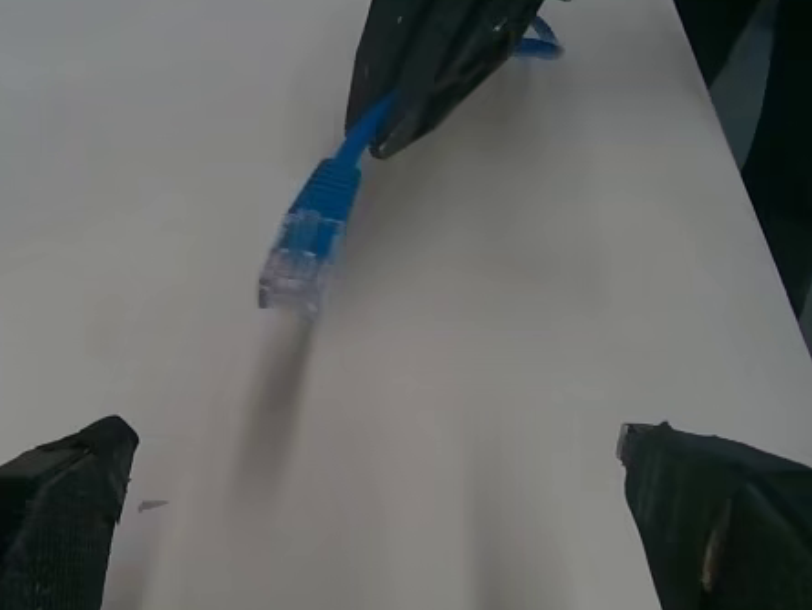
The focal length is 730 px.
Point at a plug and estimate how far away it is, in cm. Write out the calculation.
Location: (294, 265)
Endpoints: (300, 192), (349, 210)
Apparent span = √((349 - 300)² + (210 - 192)²) = 52 px
True span ≈ 1.1 cm
Distance = focal length · true span / apparent span = 730 · 1.1 / 52 = 15.4 cm
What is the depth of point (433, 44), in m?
0.152
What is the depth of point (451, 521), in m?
0.162
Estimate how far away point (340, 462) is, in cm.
17.3
